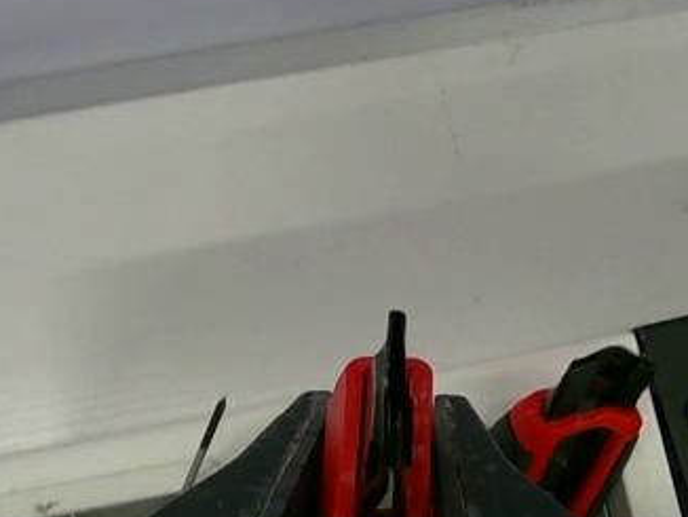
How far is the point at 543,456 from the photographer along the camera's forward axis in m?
0.168

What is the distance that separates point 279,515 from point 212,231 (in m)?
0.263

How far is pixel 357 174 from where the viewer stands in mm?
350

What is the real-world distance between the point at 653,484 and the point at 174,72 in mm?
274

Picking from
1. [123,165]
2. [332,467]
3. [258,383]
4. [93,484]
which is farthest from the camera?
[123,165]

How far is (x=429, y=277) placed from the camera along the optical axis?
336mm

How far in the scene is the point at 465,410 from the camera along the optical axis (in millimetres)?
133

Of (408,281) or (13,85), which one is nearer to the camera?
(408,281)

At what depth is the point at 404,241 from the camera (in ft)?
1.119

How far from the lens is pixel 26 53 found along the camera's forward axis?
0.362 metres

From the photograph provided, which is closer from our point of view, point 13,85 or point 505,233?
point 505,233

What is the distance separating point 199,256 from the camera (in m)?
0.341

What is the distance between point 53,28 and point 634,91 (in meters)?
0.245

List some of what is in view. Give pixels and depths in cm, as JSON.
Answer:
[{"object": "thin dark rod", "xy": [203, 442], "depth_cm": 19.1}]

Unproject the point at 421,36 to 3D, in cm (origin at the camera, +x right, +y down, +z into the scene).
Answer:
(3.5, -9.9, 37.6)

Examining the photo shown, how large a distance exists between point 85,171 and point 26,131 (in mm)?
31

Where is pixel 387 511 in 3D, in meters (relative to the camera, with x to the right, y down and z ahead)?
(0.006, 0.035, 0.110)

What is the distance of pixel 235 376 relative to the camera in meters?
0.326
